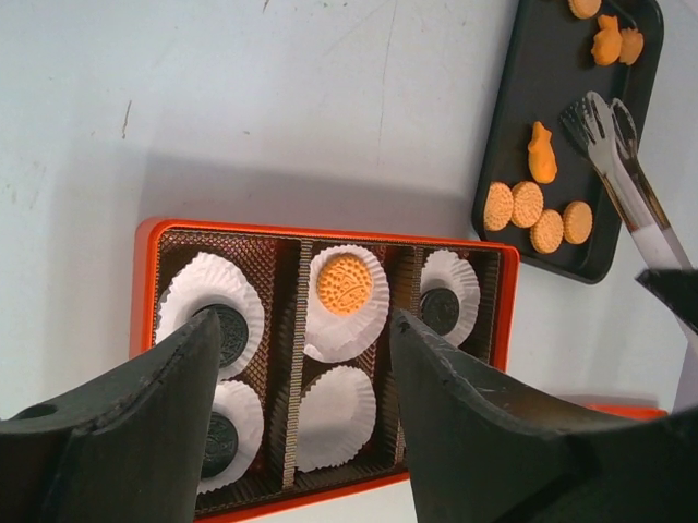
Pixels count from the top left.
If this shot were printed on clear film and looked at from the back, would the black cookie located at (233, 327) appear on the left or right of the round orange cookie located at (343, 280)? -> Right.
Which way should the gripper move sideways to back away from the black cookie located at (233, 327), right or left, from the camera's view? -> Right.
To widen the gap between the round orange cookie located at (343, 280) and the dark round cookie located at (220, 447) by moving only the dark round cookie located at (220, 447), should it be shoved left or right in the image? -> Left.
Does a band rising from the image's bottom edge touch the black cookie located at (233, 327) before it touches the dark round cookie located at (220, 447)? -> No.
